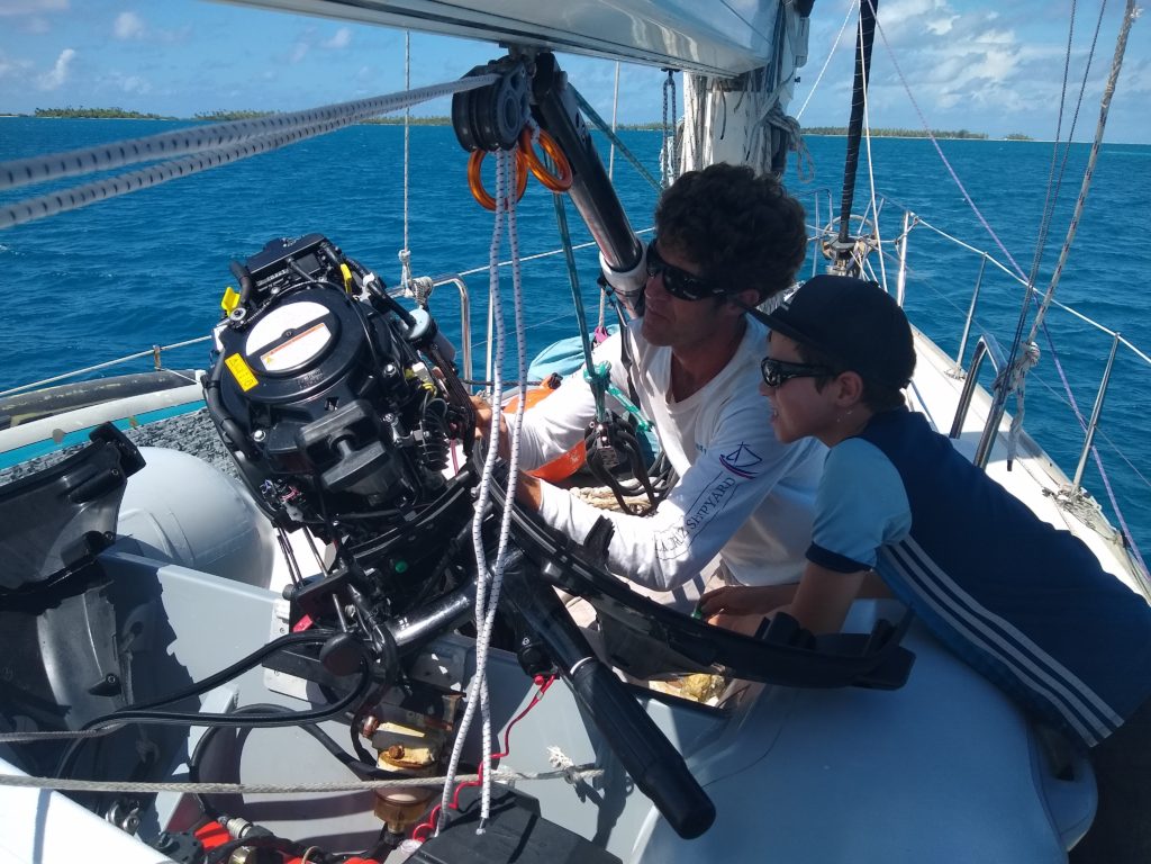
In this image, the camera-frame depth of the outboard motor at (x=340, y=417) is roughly 138.3 cm.
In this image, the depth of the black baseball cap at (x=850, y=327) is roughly 151.0 cm.
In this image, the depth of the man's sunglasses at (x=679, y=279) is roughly 178.8 cm.
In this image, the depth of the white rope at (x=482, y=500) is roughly 137.3 cm.
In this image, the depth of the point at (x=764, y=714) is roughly 149.3 cm.
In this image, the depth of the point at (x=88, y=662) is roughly 175.5 cm.
